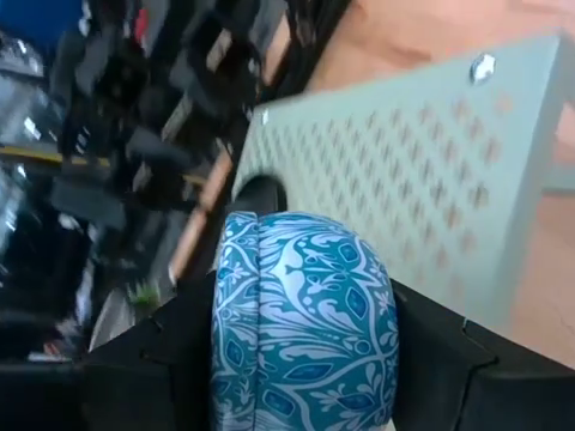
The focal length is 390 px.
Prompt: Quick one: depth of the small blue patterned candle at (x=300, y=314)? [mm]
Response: Around 75 mm

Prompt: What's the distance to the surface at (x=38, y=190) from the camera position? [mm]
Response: Around 3052 mm

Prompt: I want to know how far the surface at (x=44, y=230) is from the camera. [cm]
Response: Around 315 cm

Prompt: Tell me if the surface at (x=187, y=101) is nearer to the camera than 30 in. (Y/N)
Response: Y

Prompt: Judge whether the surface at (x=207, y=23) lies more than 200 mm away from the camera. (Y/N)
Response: Y

